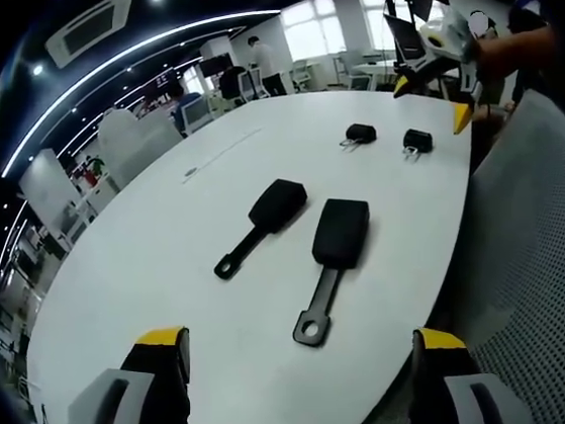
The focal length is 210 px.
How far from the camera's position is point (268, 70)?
118.29 inches

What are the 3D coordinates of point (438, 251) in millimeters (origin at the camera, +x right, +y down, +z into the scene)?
(160, 39, 176)

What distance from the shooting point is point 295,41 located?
132.67 inches

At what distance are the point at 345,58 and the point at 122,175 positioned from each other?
2.399 m

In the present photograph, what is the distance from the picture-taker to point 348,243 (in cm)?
19.4

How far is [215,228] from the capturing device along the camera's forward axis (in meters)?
0.324

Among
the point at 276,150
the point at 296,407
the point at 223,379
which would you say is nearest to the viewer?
the point at 296,407

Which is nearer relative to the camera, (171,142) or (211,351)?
(211,351)

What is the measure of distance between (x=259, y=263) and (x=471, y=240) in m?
0.260

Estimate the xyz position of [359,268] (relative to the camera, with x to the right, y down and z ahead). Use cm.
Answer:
(7.6, 5.6, 19.8)

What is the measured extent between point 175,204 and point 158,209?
0.215ft

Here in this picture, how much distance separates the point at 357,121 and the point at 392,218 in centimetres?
33.5

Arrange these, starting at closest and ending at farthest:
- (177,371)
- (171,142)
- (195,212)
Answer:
(177,371)
(195,212)
(171,142)

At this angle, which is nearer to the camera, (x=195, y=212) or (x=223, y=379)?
(x=223, y=379)

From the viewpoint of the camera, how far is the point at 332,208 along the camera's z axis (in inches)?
8.95

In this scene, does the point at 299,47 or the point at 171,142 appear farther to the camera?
the point at 299,47

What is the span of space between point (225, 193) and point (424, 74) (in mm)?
424

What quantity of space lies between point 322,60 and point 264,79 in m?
1.380

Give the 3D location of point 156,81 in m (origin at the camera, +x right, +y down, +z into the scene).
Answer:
(-2.850, -2.926, 3.504)

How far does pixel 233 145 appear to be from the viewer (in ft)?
1.959

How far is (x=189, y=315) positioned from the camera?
0.716 ft

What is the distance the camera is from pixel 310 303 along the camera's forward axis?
0.603 feet

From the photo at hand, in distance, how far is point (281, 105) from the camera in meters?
0.810
